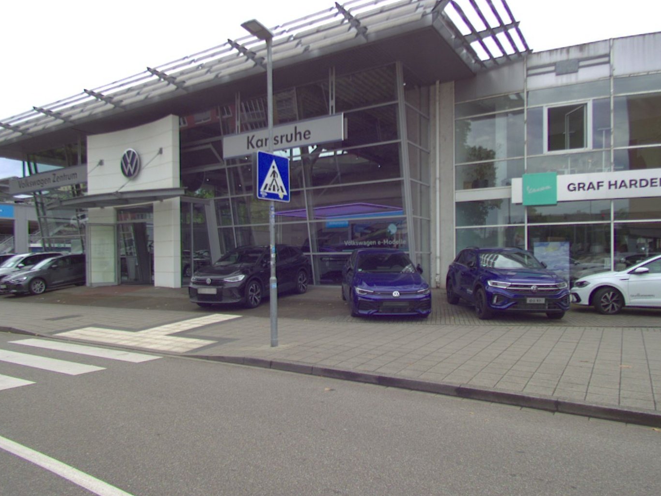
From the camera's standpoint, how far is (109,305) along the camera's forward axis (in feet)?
49.3

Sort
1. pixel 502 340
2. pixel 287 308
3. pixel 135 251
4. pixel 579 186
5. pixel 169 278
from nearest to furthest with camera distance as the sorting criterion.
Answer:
pixel 502 340
pixel 287 308
pixel 579 186
pixel 169 278
pixel 135 251

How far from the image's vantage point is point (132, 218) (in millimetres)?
21483

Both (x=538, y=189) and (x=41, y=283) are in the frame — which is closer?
(x=538, y=189)

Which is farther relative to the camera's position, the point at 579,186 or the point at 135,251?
the point at 135,251

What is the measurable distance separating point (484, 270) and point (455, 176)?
5836 mm

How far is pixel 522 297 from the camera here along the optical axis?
985 cm

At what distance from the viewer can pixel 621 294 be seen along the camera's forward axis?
36.8 feet

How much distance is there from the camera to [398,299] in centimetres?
1014

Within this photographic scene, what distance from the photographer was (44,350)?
831 cm

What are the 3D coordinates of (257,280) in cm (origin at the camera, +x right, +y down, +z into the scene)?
(-202, 87, 1319)

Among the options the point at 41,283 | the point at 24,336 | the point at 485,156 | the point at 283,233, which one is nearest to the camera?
the point at 24,336

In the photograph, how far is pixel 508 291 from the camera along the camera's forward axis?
9967 millimetres

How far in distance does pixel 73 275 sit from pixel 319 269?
10.9 meters

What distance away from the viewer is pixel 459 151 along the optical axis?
1642 cm

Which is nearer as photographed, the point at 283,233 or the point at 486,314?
the point at 486,314

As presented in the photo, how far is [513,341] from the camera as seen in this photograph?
26.2 feet

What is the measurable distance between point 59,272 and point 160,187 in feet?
20.4

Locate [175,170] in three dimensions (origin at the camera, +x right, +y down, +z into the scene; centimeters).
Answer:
(-560, -270, 1729)

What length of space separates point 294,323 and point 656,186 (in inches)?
409

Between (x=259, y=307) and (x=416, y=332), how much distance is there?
5.34m

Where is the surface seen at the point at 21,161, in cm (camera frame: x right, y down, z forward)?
(-1767, -481, 2718)

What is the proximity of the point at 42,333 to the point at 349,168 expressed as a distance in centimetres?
2168
